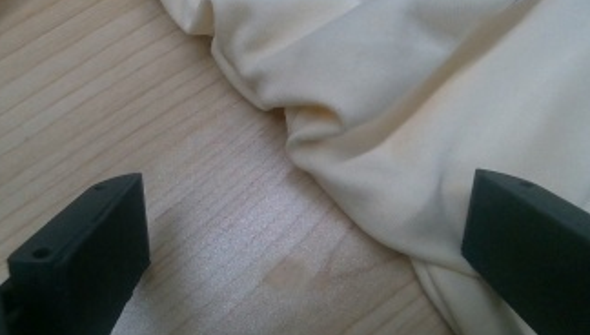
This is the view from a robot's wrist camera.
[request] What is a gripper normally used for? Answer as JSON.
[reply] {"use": "grasping and holding objects"}
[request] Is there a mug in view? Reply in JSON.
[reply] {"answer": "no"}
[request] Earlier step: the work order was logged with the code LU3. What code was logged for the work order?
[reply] LU3
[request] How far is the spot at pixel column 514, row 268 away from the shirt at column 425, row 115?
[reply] Close to 42mm.
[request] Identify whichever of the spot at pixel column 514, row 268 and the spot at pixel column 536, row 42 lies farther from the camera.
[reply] That would be the spot at pixel column 536, row 42.
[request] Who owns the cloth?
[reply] Can't tell from the photo.
